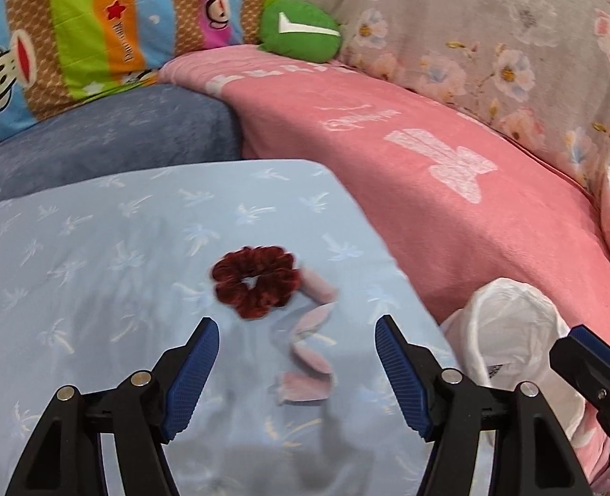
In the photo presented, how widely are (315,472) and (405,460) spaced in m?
0.078

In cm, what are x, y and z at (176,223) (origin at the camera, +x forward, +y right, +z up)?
(32.6, -15.8, 3.0)

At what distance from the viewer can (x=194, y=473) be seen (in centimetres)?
15.2

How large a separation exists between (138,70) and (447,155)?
3.121 ft

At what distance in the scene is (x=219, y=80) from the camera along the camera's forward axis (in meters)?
0.661

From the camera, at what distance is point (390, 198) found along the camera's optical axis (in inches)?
18.24

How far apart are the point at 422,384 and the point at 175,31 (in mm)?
1078

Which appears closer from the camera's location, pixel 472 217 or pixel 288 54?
pixel 472 217

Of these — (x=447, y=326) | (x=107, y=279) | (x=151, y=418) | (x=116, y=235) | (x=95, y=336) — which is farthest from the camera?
(x=447, y=326)

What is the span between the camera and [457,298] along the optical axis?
1.462 ft

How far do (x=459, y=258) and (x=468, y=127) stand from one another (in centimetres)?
55.2

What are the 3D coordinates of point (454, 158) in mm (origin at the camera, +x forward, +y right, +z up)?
(520, 315, 185)

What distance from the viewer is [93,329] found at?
21.2 centimetres

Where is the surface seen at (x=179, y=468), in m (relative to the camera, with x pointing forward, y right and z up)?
(0.152, -0.093, -0.166)

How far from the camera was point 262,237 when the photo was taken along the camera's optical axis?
1.102ft

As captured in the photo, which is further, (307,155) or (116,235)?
(307,155)

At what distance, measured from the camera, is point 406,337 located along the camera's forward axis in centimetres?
27.1

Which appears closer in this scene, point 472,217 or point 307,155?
point 472,217

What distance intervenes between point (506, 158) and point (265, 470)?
2.779ft

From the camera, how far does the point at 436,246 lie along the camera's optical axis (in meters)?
0.438

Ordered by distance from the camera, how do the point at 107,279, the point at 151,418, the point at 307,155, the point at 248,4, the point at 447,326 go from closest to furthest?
1. the point at 151,418
2. the point at 107,279
3. the point at 447,326
4. the point at 307,155
5. the point at 248,4

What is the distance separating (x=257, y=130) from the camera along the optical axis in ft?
2.057

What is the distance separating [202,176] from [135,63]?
67.6 cm
